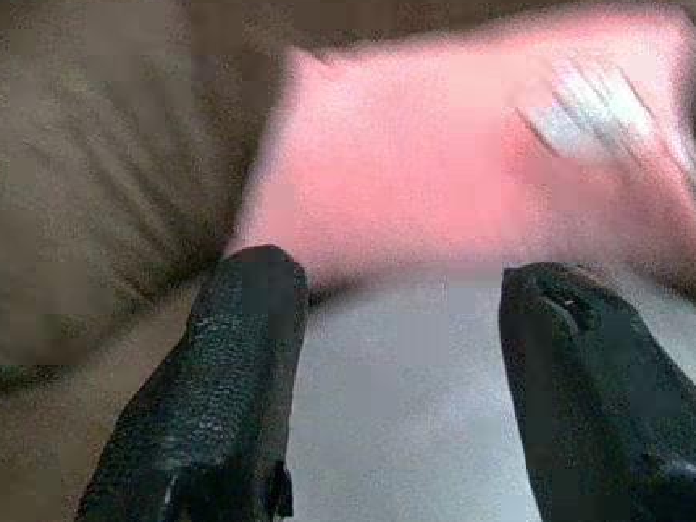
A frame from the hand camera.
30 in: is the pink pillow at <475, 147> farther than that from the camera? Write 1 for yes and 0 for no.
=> 0
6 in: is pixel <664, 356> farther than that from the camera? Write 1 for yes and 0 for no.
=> 0
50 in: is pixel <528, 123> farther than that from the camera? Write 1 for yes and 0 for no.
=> 0
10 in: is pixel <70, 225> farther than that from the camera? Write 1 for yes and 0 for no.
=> 1
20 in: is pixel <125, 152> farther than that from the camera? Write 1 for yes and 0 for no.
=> 1
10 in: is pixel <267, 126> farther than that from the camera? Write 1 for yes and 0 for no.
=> 1
